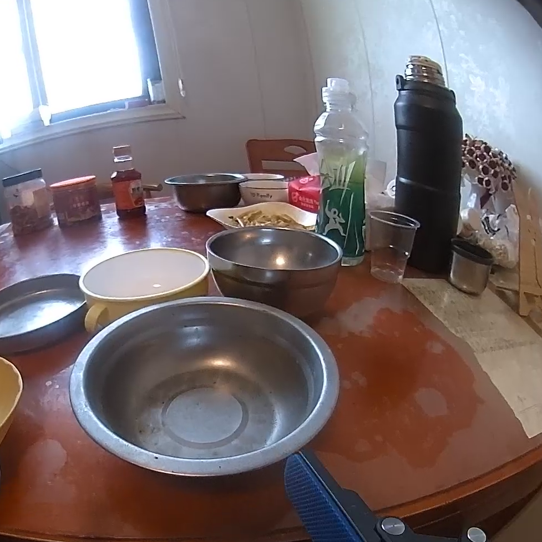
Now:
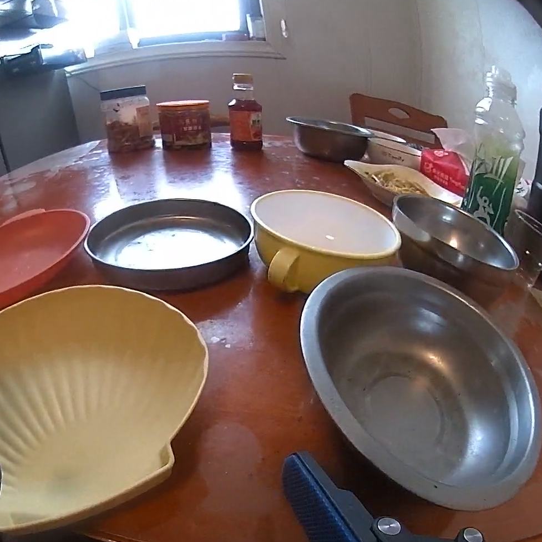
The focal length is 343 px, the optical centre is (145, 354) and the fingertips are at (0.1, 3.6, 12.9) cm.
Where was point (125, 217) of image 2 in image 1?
[4, 297]
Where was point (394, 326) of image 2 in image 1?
[194, 349]
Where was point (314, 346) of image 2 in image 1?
[81, 385]
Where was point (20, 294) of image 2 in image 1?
out of view
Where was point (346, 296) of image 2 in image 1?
[129, 335]
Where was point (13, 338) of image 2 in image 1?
out of view
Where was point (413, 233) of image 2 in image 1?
[218, 265]
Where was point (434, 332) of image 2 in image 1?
[235, 344]
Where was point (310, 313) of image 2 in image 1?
[83, 358]
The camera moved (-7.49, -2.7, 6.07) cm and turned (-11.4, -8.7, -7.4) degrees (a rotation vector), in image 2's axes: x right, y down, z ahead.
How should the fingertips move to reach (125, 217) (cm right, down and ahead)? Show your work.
Match in image 1: (4, 297)
Lens distortion: too large to triangulate
Depth by eye ≈ 30.7 cm
Right of the camera ≈ -1.9 cm
Down from the camera ≈ -13.0 cm
Offset = (right, down, depth) − fingertips = (-1.9, -13.0, 30.7) − (0.1, 3.6, 12.9) = (-2.0, -16.6, 17.8) cm
Between the fingers? no
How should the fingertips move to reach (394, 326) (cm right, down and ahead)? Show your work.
Match in image 1: (194, 349)
Lens distortion: too large to triangulate
Depth by eye ≈ 16.6 cm
Right of the camera ≈ 15.0 cm
Down from the camera ≈ -1.7 cm
Offset = (right, down, depth) − fingertips = (15.0, -1.7, 16.6) − (0.1, 3.6, 12.9) = (14.9, -5.3, 3.7) cm
Between the fingers? no
